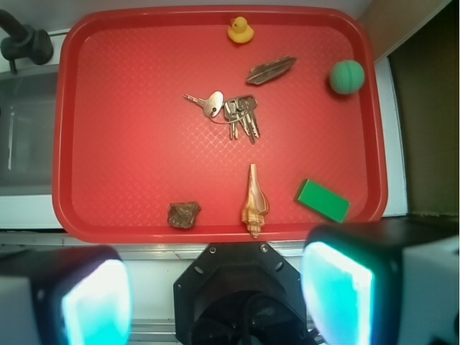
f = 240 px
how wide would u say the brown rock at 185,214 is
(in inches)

1.3 in

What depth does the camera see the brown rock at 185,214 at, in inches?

10.4 in

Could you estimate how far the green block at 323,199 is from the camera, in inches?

11.1 in

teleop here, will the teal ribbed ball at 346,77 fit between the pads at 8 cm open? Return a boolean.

True

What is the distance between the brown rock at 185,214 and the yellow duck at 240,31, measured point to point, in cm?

24.1 cm

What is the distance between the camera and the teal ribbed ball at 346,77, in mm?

285 mm

